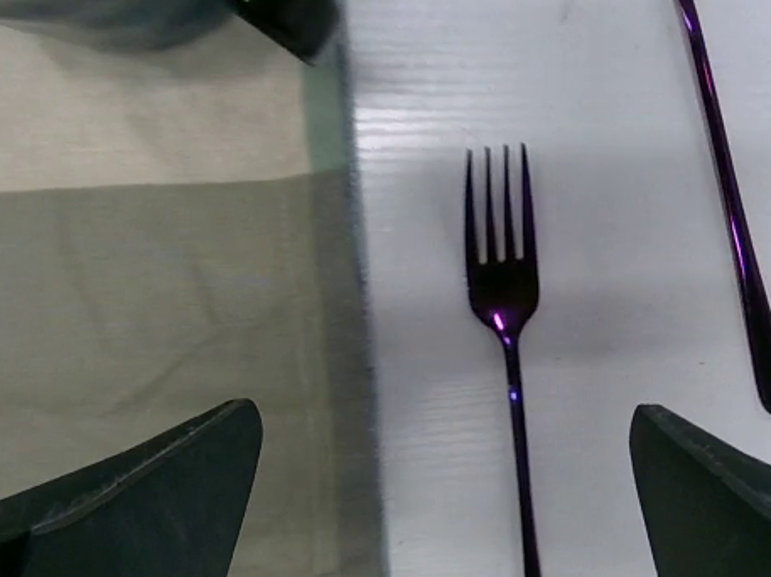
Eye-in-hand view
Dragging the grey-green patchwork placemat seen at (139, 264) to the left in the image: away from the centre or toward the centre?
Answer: Away from the centre
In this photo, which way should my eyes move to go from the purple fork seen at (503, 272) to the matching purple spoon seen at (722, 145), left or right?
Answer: Right
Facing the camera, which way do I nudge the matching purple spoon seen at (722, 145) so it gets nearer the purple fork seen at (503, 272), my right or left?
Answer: Right
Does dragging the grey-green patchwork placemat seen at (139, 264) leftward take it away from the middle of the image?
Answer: Yes
